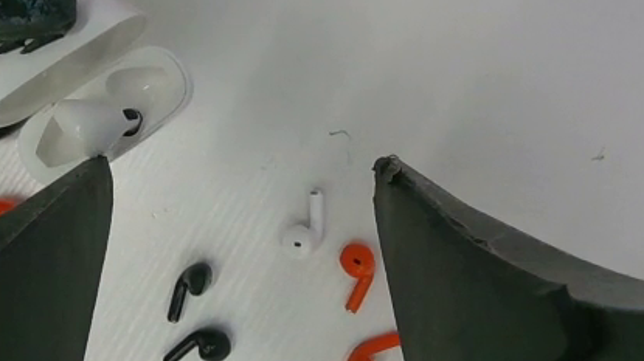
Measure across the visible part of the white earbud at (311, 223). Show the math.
True size ≈ 2.7 cm
Edge pixels: (290, 254), (323, 207)
Size in the image = sqrt((323 - 290)^2 + (254 - 207)^2) = 57 px
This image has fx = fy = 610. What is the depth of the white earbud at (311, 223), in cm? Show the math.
Depth = focal length * true size / size in the image = 610 * 2.7 / 57 = 28.9 cm
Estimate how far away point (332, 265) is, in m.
0.29
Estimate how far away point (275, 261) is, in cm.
28.9
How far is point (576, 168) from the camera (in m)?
0.29
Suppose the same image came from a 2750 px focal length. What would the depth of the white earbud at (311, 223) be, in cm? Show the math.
Depth = focal length * true size / size in the image = 2750 * 2.7 / 57 = 130.3 cm
